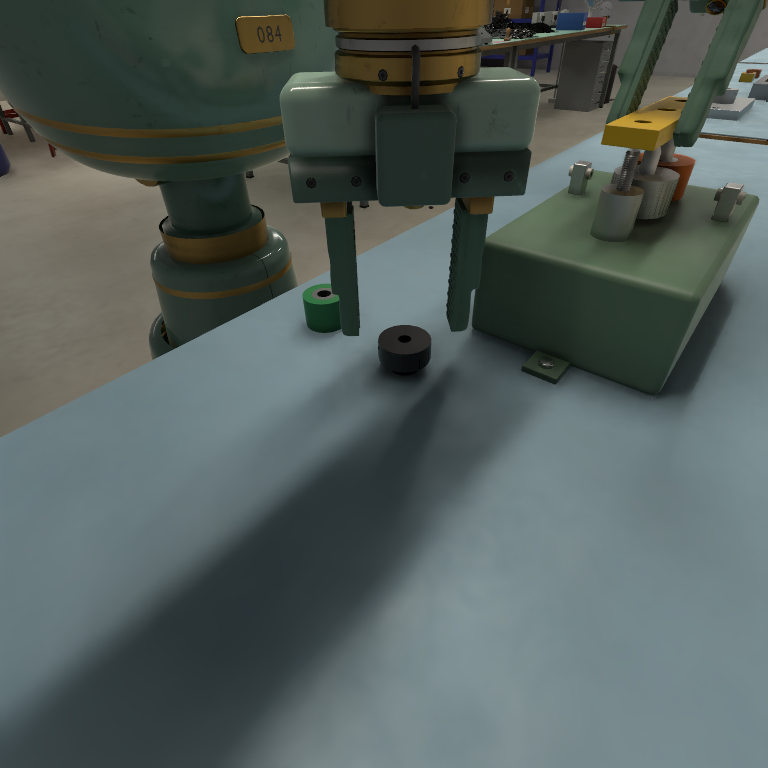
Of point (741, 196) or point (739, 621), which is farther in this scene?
point (741, 196)

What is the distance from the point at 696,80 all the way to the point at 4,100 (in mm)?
9623

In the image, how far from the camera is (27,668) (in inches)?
6.92

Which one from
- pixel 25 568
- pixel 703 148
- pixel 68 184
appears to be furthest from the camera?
pixel 68 184

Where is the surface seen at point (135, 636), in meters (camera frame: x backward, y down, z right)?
(-0.184, 0.099, -0.097)

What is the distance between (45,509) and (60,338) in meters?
1.959

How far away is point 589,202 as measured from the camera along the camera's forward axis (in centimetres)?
35.3

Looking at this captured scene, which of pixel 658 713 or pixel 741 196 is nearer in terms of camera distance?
pixel 658 713

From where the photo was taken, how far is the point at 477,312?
0.334m

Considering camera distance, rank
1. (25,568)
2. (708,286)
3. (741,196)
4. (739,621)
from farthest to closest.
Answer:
(741,196) → (708,286) → (25,568) → (739,621)

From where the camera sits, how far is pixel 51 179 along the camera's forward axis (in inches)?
141.25

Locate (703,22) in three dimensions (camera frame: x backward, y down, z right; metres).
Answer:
(-6.738, -5.173, 4.572)

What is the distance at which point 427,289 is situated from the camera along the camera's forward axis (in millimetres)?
399

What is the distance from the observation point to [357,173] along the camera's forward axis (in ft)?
0.706

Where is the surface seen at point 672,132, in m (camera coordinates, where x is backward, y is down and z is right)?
(-0.267, -0.143, 0.164)

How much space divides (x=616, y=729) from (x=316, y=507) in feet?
0.468

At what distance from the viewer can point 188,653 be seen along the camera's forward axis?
0.178 m

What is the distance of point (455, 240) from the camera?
25.9 cm

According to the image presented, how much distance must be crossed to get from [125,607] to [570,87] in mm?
6364

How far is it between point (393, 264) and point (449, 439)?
228mm

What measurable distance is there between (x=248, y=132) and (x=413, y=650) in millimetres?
427

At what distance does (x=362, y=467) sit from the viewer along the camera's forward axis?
24.8 centimetres

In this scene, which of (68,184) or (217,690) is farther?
(68,184)
